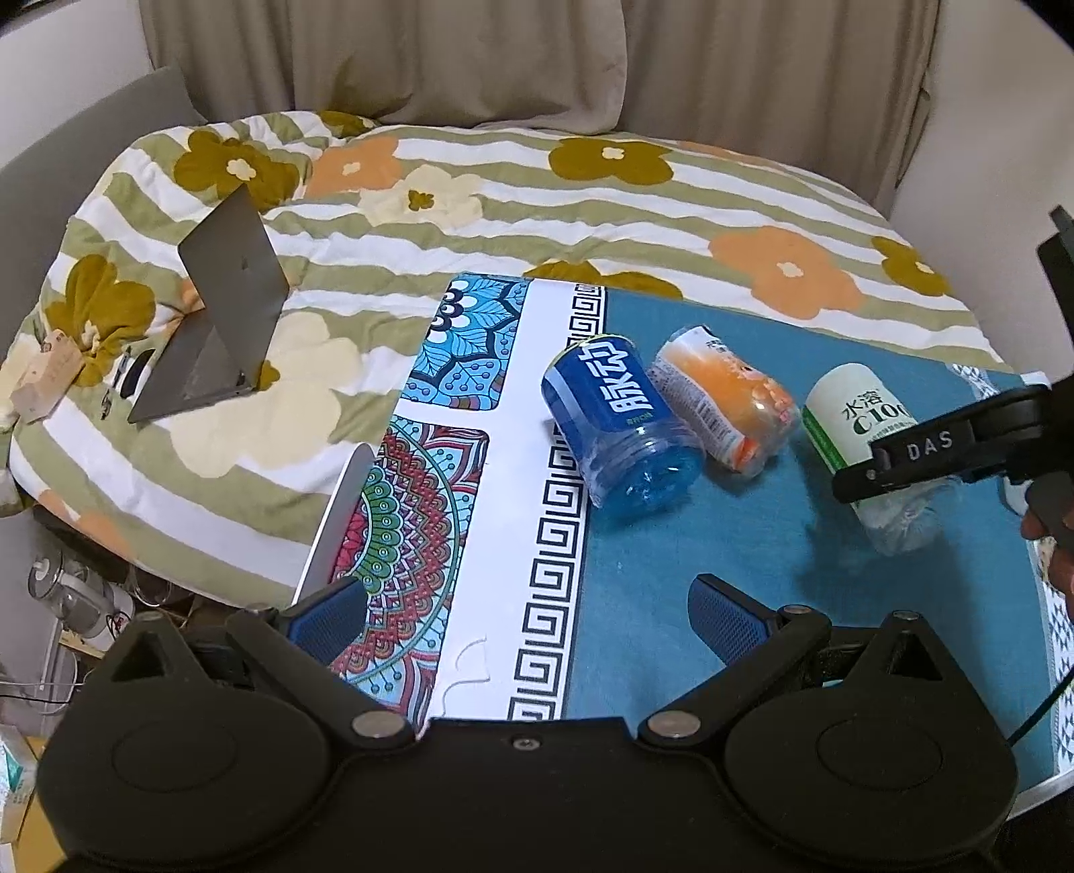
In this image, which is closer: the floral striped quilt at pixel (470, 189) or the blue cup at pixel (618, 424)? It looks like the blue cup is nearer.
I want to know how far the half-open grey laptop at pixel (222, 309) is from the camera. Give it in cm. About 49.8 centimeters.
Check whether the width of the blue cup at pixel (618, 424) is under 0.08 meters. Yes.
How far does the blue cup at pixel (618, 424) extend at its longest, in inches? 4.1 inches end to end.
